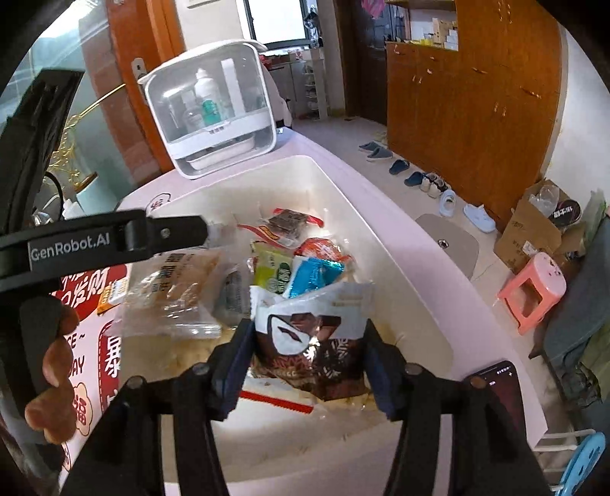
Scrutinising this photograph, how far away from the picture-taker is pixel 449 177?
4.645 feet

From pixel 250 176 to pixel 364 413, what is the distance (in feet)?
0.99

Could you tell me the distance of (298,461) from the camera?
15.2cm

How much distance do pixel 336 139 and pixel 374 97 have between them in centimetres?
89.0

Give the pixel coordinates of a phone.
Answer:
(500, 393)

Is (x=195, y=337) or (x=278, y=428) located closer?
(x=195, y=337)

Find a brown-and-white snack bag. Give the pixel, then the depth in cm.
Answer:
[317,343], 9.7 cm

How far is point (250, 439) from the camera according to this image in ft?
0.55

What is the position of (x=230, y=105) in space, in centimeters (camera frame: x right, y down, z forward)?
(-16.0, -33.6, 39.6)

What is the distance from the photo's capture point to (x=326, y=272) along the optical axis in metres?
0.20

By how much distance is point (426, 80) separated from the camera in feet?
3.61

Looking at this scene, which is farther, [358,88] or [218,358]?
[358,88]

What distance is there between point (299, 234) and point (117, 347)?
12.43 inches

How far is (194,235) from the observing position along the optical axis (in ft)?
0.40

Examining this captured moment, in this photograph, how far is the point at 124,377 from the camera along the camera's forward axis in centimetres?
13.1

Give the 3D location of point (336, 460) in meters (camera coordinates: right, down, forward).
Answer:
(0.027, 0.174, 0.149)

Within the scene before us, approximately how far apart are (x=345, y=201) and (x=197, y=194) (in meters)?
0.20

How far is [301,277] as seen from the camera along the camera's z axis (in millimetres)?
192
